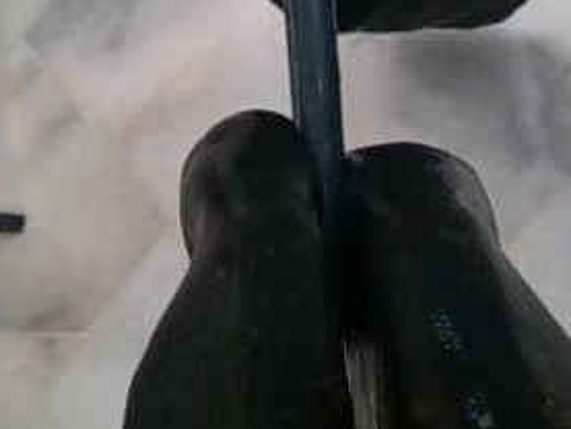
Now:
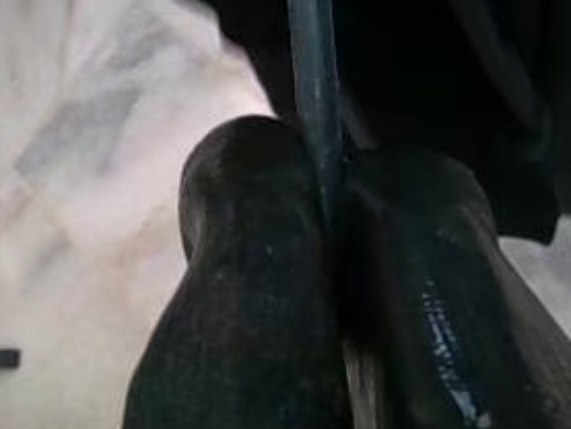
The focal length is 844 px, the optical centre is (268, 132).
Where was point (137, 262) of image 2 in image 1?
[142, 138]
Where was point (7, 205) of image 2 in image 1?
[15, 75]
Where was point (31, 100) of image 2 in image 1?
out of view
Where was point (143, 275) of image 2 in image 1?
[148, 150]
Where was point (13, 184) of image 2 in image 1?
[23, 55]
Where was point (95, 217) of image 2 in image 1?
[104, 90]
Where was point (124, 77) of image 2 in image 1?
out of view
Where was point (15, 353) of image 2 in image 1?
[20, 218]
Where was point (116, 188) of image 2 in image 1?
[126, 63]
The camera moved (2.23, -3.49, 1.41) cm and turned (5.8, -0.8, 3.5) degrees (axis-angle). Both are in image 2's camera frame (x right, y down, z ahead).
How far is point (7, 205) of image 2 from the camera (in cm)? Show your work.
Match in image 1: (15, 75)
Lens distortion: small
With the camera's turn undone = (15, 75) rotated by (-5.8, 0.8, -3.5) degrees = (28, 176)
Parallax in y = 176 − 205 = -29 px
Pixels from centre = 176 − 132 = 44 px
Depth = (focal length × move down − pixels from centre × move ahead) ÷ parallax = (844 × (-3.49) − 44 × 1.41) ÷ (-29) = (-2945.56 − 62.04) ÷ (-29) = -3007.6 ÷ (-29) = 103.7 cm
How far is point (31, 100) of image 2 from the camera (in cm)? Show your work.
Match in image 1: out of view, so can't triangulate
Depth by eye ≈ 104.3 cm
